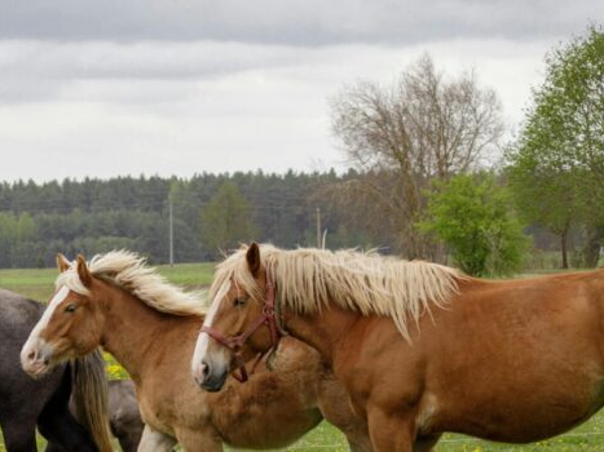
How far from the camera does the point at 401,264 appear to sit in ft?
29.2

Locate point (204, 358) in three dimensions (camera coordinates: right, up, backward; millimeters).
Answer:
(-561, -769, -8492)

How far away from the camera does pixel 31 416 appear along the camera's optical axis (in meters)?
10.1

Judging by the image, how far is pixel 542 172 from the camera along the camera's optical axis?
163ft

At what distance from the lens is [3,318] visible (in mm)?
10215

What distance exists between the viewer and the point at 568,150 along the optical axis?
48316 mm

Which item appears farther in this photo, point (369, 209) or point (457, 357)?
point (369, 209)

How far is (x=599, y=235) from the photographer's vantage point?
62.6 meters

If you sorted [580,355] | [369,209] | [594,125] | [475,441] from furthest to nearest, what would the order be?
[369,209], [594,125], [475,441], [580,355]

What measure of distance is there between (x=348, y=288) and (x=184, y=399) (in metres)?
1.51

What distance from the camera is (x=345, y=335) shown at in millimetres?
8706

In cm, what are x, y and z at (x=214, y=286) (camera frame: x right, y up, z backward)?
(-54, -37, -895)

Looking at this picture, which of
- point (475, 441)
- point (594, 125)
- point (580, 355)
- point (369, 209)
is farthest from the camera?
point (369, 209)

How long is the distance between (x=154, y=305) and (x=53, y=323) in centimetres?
81

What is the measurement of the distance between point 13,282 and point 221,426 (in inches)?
2712

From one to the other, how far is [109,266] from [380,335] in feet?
7.39

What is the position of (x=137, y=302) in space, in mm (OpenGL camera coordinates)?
(-1117, -526, -9945)

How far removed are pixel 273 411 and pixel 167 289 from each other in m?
1.17

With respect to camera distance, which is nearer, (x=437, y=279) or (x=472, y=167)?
(x=437, y=279)

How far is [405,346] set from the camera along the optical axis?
844 centimetres

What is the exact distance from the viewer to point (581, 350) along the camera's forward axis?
8184 millimetres

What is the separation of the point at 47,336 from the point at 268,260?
160cm

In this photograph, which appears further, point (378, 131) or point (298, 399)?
point (378, 131)
